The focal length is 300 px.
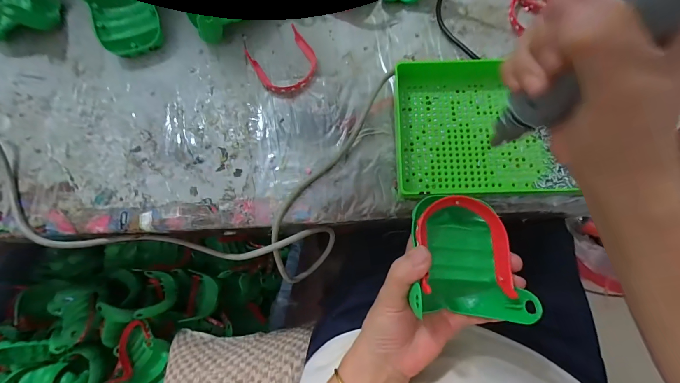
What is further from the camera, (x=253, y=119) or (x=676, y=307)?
(x=253, y=119)

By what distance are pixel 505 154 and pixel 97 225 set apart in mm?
457

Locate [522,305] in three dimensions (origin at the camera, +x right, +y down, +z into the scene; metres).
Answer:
(0.138, 0.086, 0.224)

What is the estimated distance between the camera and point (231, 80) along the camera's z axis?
14.47 inches

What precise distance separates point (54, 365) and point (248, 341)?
1.216ft

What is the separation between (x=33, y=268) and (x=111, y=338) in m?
0.23

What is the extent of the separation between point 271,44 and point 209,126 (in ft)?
0.44

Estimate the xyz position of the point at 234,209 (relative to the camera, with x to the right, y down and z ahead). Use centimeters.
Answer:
(-11.8, 2.0, 33.4)

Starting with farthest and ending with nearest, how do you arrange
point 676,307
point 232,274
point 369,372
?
1. point 232,274
2. point 369,372
3. point 676,307

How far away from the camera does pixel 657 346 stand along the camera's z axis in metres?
0.20

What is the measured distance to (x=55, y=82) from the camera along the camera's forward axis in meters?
0.37

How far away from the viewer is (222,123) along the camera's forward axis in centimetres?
35.7

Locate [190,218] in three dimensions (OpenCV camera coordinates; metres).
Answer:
(-0.167, 0.030, 0.333)

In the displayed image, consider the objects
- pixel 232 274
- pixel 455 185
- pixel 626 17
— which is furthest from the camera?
pixel 232 274

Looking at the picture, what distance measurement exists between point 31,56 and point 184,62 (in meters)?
0.20

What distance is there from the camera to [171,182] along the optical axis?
13.40 inches

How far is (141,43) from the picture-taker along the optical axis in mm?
366

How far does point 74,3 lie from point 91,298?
455mm

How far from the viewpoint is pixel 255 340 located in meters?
0.49

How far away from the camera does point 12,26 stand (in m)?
0.37

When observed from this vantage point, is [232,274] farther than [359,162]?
Yes

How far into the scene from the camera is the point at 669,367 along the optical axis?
203mm

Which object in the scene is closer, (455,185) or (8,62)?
(455,185)
